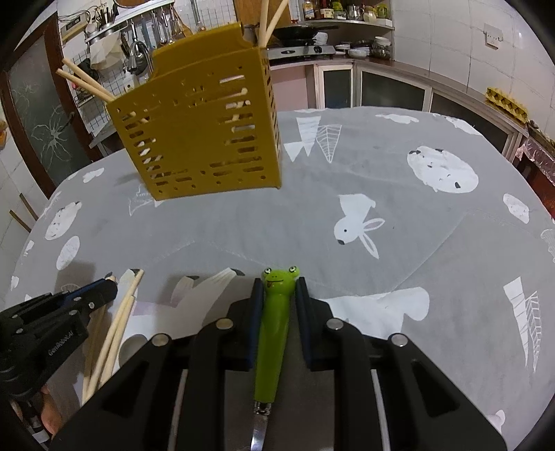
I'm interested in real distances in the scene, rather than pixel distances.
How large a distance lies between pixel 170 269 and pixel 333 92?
1.365 m

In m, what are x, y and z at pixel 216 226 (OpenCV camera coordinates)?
(-0.053, -0.001, 0.180)

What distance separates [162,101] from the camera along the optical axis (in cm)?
13.5

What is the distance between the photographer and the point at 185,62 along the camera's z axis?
0.534 ft

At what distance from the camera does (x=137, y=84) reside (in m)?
0.900

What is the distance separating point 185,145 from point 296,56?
116.0 centimetres

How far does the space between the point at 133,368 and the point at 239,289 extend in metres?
0.095

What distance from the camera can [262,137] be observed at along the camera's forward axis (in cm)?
16.7

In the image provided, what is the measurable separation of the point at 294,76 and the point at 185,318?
1249 mm

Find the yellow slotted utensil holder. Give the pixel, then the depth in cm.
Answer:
(201, 139), 16.7 cm

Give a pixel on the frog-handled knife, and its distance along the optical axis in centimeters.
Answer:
[274,326], 10.4 centimeters

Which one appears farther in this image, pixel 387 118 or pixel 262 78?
pixel 387 118

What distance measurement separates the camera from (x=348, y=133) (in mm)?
251

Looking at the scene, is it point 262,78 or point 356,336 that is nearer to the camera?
point 356,336

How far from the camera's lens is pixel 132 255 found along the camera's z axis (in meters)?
0.170

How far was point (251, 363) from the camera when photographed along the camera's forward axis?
6.5 centimetres

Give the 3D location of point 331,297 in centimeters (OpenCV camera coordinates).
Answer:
(3.4, 4.4, 12.8)

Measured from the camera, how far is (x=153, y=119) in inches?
5.77

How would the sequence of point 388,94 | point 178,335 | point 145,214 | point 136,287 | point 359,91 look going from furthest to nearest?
point 359,91 > point 388,94 > point 145,214 > point 136,287 > point 178,335
